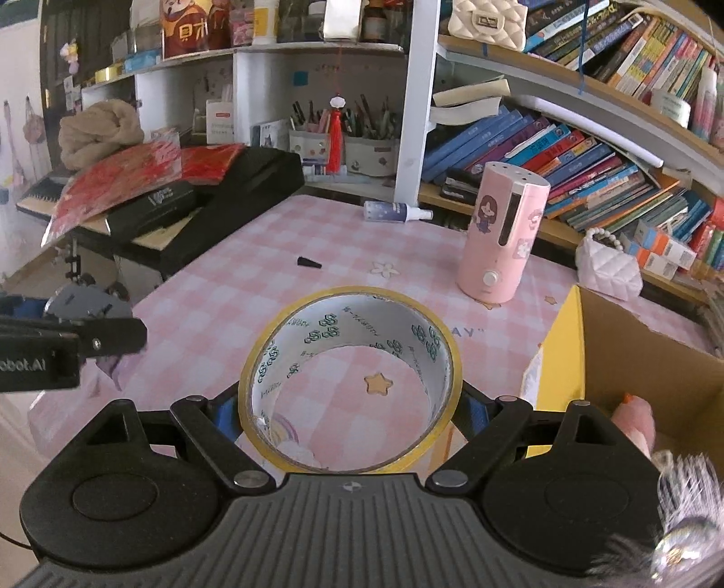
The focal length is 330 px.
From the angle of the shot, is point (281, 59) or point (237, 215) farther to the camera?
point (281, 59)

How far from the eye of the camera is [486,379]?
0.31 metres

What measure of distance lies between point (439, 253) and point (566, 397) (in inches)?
13.75

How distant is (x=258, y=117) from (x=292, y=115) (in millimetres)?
87

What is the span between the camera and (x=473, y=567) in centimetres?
3.5

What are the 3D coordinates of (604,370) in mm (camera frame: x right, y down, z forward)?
(246, 67, 252)

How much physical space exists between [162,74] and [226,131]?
14.86 inches

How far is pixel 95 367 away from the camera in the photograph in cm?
27.4

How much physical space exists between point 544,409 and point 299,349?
17.8 centimetres

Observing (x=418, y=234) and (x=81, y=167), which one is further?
(x=81, y=167)

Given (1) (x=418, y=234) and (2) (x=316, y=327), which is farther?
(1) (x=418, y=234)

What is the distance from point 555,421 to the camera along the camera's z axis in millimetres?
75

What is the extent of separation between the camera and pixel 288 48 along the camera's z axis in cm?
53.9

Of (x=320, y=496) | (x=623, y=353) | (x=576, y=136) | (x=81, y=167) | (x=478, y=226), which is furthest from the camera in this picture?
(x=81, y=167)

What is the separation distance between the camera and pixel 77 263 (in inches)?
36.57

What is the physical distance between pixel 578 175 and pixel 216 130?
0.81m

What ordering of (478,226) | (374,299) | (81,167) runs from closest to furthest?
1. (374,299)
2. (478,226)
3. (81,167)

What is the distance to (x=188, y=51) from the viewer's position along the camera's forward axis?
0.58m

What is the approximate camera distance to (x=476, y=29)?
1.190 feet

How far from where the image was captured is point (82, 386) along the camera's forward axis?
0.25m

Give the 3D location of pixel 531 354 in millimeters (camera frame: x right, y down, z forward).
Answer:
(203, 61, 336)

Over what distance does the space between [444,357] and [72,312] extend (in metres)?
0.18

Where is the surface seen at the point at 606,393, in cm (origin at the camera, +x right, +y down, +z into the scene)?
(26.2, 9.5, 26.1)
